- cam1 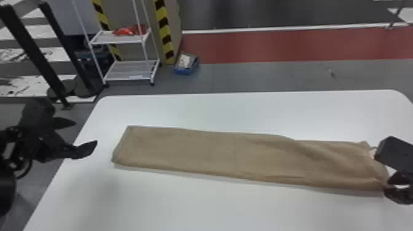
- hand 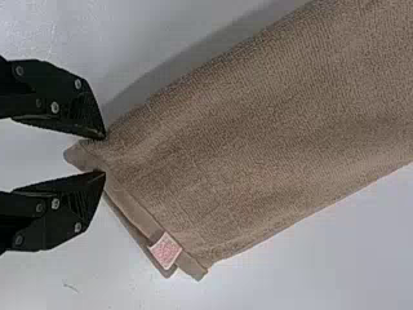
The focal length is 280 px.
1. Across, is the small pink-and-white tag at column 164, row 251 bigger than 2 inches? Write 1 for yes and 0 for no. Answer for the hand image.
0
